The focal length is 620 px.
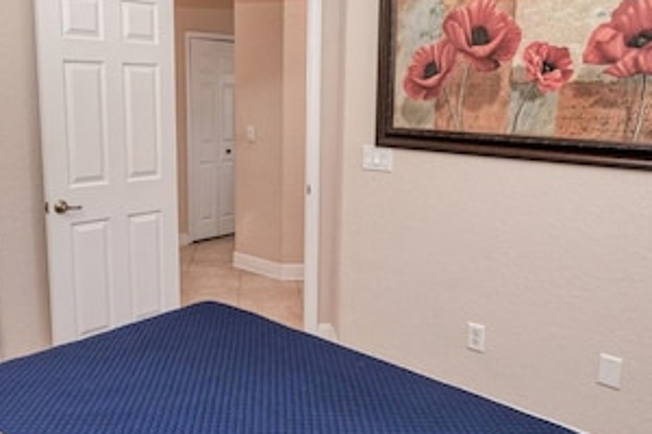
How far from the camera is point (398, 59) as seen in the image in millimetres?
2873

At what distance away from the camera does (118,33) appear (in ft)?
9.57

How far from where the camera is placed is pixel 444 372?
296 centimetres

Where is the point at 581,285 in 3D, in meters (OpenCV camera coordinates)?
(0.96, 0.26, 2.52)

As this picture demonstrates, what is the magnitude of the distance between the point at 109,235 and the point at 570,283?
6.91 feet

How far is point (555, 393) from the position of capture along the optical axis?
266 cm

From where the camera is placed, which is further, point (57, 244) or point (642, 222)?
point (57, 244)

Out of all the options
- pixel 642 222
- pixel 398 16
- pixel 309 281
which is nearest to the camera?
pixel 642 222

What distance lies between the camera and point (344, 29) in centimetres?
315

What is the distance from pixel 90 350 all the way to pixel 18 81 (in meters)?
1.59

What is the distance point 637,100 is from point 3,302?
282 centimetres

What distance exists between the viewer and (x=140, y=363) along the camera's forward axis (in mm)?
1742

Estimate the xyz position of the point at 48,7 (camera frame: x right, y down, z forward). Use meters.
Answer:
(-1.27, -0.96, 2.66)

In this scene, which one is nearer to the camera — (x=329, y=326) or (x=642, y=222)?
(x=642, y=222)

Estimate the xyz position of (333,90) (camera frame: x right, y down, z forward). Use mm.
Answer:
(23, -673, 3272)

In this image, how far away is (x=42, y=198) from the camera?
2.93 metres

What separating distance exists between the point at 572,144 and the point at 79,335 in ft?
7.84

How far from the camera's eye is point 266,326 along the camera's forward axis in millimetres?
2075

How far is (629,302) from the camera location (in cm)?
242

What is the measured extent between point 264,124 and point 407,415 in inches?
143

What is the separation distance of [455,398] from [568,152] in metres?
1.22

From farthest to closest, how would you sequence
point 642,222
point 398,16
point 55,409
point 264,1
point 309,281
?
point 264,1 > point 309,281 > point 398,16 > point 642,222 > point 55,409

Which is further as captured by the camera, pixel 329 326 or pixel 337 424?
pixel 329 326
